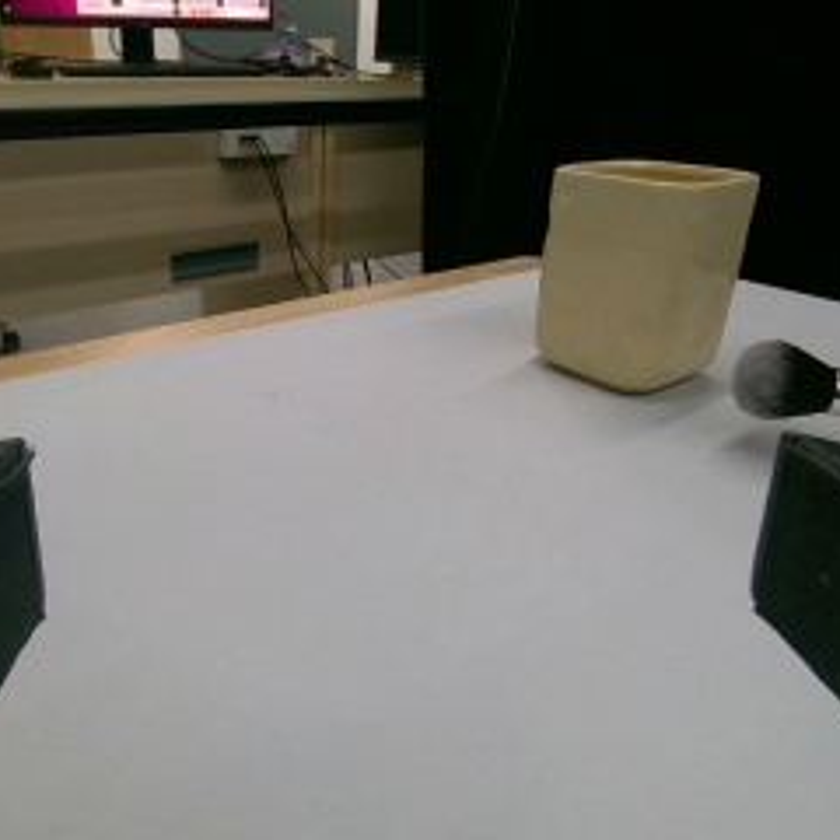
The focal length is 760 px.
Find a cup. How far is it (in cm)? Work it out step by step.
Position in the image: (645, 229)
Edge pixels: (542, 261), (733, 287)
Span in the image = √((733 - 542)² + (287 - 261)²) = 193 px
True span ≈ 9.7 cm
Distance from the camera = focal length · true span / span in the image = 760 · 9.7 / 193 = 38.2 cm
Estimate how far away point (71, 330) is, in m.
2.11
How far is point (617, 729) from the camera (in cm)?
20.2
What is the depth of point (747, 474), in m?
0.33
